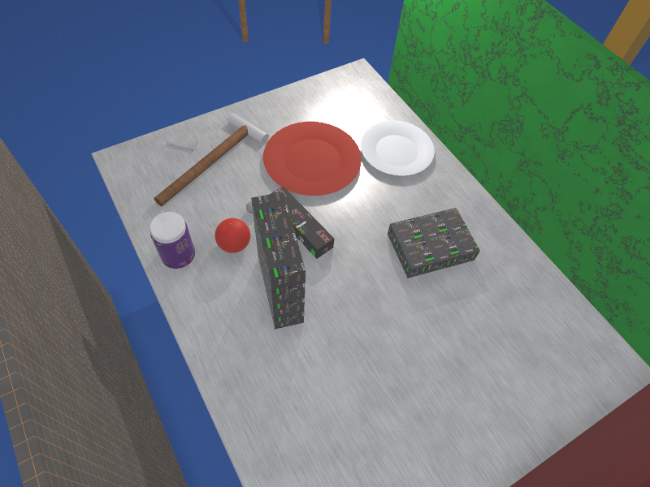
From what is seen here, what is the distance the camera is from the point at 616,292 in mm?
1110

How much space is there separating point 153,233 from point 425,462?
63.1cm

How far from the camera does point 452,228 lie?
3.479 ft

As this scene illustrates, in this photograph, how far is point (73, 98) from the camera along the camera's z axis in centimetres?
211.1

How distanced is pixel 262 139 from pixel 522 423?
816 mm

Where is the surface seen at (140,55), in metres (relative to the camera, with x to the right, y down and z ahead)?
(-0.833, -0.852, 2.276)

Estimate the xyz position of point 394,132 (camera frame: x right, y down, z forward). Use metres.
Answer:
(0.172, -0.275, 1.248)

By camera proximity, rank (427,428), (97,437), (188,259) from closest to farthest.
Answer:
1. (97,437)
2. (427,428)
3. (188,259)

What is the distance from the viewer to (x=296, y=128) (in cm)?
123.0

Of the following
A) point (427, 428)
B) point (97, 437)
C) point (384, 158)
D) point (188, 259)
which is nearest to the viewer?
point (97, 437)

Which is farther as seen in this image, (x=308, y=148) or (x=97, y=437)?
(x=308, y=148)

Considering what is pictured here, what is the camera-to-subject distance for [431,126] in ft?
4.77

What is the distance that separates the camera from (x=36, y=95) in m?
2.11

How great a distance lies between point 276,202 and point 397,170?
416 millimetres

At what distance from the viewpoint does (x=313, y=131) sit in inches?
48.44

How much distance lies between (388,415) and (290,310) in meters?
0.26

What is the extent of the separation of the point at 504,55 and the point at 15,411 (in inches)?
43.23

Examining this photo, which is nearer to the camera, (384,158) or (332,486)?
(332,486)

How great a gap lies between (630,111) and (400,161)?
0.47 metres

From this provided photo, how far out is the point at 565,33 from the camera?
956 millimetres

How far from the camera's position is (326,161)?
1.19 m

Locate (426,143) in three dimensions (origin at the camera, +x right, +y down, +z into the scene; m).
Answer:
(0.249, -0.245, 1.225)
